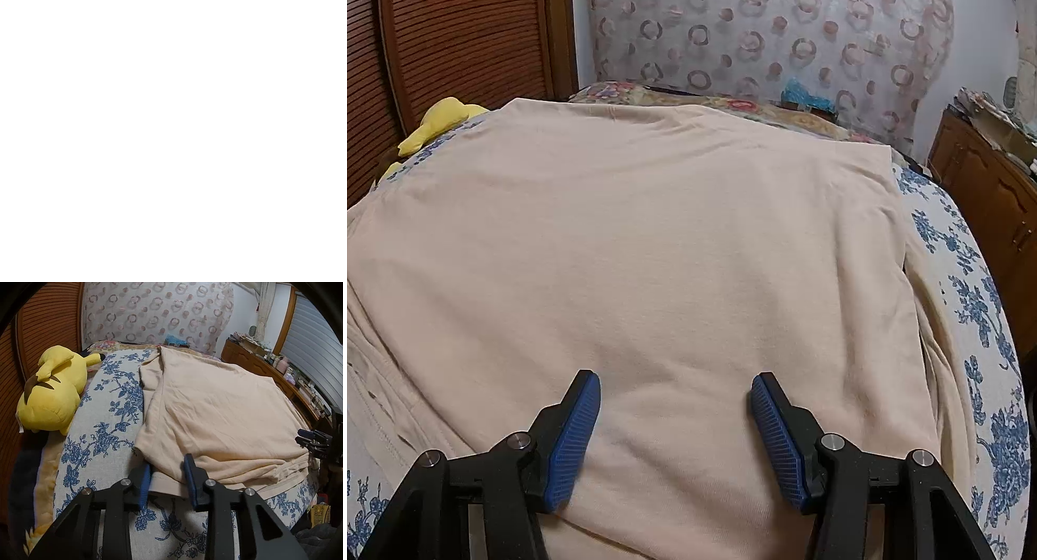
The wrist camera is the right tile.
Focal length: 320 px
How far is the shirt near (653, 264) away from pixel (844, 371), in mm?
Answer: 98 mm
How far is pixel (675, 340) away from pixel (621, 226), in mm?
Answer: 78 mm
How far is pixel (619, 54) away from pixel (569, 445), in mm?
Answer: 2358 mm
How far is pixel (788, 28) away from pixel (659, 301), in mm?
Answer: 2022 mm
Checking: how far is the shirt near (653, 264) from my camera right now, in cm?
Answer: 15.9 cm
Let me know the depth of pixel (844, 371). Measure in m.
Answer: 0.121 m
